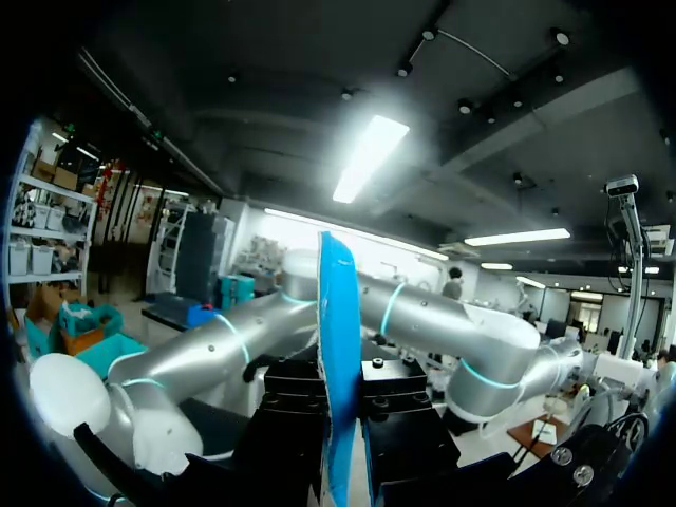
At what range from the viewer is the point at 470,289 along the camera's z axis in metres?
5.17

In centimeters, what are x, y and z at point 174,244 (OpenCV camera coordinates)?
(-307.4, -27.2, 319.3)

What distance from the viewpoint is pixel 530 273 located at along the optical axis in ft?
15.38

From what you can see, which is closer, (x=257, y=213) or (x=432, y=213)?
(x=432, y=213)

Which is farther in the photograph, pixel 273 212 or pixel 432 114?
pixel 273 212

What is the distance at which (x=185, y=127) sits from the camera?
2.37m

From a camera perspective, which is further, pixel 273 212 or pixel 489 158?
pixel 273 212

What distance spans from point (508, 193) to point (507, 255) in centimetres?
299.5

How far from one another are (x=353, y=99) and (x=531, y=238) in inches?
137.89

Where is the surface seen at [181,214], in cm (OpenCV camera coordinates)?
(-306.9, -83.9, 332.2)

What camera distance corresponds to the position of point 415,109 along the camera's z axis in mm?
1905

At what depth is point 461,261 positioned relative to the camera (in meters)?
5.28

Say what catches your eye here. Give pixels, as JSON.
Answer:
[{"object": "insole", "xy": [339, 348]}]

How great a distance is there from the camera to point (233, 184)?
4294mm

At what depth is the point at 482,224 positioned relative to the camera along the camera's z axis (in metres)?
3.80

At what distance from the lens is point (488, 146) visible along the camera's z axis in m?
1.55

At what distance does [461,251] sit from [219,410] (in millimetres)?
5540

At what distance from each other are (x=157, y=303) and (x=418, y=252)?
506.9cm
